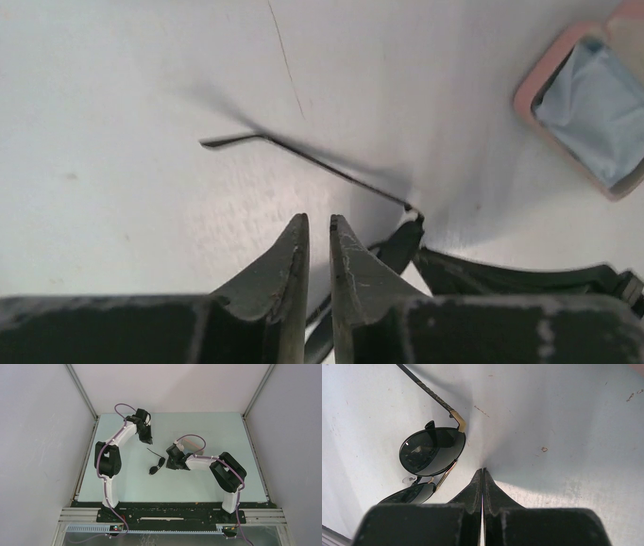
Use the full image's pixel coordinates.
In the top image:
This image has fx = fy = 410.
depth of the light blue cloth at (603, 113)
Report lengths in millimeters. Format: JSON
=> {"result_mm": 285}
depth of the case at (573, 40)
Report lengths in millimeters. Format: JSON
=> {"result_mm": 243}
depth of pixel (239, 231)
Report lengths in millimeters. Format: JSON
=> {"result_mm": 253}
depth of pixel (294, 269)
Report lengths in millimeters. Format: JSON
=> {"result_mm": 92}
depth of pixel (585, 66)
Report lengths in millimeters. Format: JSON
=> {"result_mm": 256}
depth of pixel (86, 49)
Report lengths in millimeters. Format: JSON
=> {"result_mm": 179}
